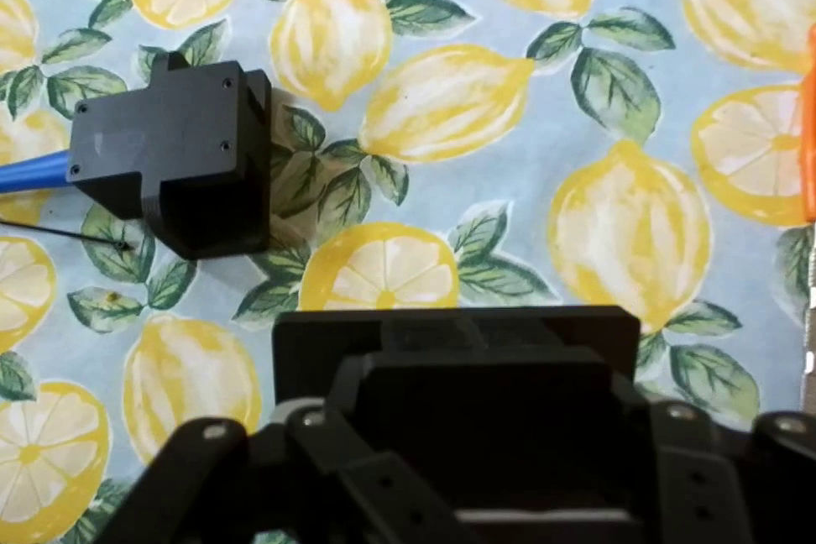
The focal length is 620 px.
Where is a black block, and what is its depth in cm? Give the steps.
Location: (173, 139)
Edges: (69, 148), (269, 161)
Size in pixels = sqrt((269 - 69)^2 + (161 - 148)^2) = 200 px
Physical size: about 9.6 cm
Depth = focal length * physical size / size in pixels = 620 * 9.6 / 200 = 29.8 cm
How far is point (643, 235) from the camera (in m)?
0.282
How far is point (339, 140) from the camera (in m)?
0.323
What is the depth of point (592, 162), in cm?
29.7
